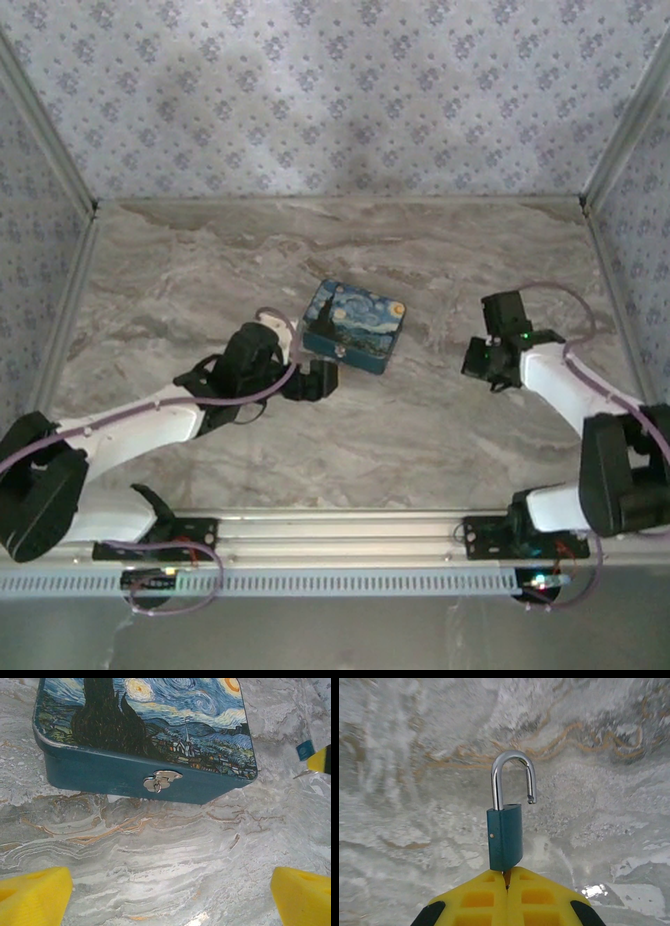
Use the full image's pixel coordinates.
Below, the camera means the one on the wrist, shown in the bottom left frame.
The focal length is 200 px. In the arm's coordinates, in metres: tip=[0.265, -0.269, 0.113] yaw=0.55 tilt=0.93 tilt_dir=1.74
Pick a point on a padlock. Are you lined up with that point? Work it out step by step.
Padlock: pixel (157, 782)
Going straight down, the gripper lands at: (120, 881)
Error right in the picture ≈ 0.010 m
Error up in the picture ≈ 0.075 m
Picture right, in the arm's axes = (cos(yaw), sin(yaw)) = (cos(0.55), sin(0.55)) = (0.853, 0.523)
Picture up, in the arm's axes = (-sin(yaw), cos(yaw)) = (-0.523, 0.853)
Move = error right × picture right + error up × picture up = 0.010 × (0.853, 0.523) + 0.075 × (-0.523, 0.853) = (-0.031, 0.069) m
Goal = tip + move = (0.265, -0.269) + (-0.031, 0.069) = (0.234, -0.200) m
Length of the move = √((-0.031)² + 0.069²) = 0.076 m
Lined up (within 0.02 m)? 0.076 ≥ 0.02, so no
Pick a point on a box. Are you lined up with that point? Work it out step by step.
Box: pixel (145, 724)
Going straight down, the gripper lands at: (120, 881)
Error right in the picture ≈ -0.011 m, ignoring height (the point only appears right of the landing spot because of the viewpoint)
Error up in the picture ≈ 0.101 m
Picture right, in the arm's axes = (cos(yaw), sin(yaw)) = (cos(0.55), sin(0.55)) = (0.853, 0.523)
Picture up, in the arm's axes = (-sin(yaw), cos(yaw)) = (-0.523, 0.853)
Move = error right × picture right + error up × picture up = -0.011 × (0.853, 0.523) + 0.101 × (-0.523, 0.853) = (-0.062, 0.080) m
Goal = tip + move = (0.265, -0.269) + (-0.062, 0.080) = (0.203, -0.189) m
Length of the move = √((-0.062)² + 0.080²) = 0.101 m
Lined up (within 0.02 m)? 0.101 ≥ 0.02, so no
